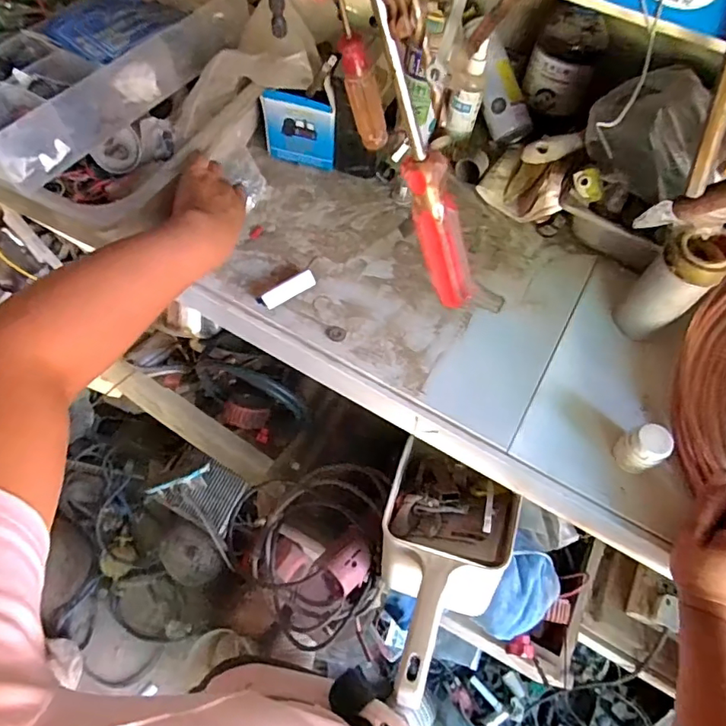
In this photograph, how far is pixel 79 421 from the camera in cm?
139.8

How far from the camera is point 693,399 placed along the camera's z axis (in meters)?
0.507

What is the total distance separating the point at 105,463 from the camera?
1.399 m

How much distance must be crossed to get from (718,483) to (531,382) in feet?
0.579

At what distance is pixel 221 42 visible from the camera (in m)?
0.553

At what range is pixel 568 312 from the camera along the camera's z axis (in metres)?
0.569

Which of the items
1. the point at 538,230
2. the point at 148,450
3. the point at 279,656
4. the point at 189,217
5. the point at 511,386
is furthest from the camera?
the point at 148,450

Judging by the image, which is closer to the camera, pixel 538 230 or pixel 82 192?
pixel 82 192

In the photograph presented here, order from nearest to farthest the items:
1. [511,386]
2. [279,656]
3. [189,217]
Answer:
[189,217], [511,386], [279,656]

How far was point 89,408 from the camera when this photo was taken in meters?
1.421

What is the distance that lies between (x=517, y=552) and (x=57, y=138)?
68.2cm

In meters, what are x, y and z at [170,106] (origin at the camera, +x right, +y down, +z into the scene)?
(-0.203, -0.271, 0.546)

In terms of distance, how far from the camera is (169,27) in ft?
1.638

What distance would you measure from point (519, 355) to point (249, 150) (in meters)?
0.415

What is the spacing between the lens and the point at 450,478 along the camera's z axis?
2.168 ft

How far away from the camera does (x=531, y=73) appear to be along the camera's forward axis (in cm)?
65.1

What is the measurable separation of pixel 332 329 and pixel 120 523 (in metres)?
1.074

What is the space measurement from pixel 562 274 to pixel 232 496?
882 mm

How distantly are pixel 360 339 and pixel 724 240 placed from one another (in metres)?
0.351

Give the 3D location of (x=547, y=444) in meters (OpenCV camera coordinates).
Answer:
(0.176, 0.077, 0.492)

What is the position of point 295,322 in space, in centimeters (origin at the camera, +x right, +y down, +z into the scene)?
(-7.1, -4.3, 54.4)

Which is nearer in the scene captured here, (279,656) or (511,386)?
(511,386)
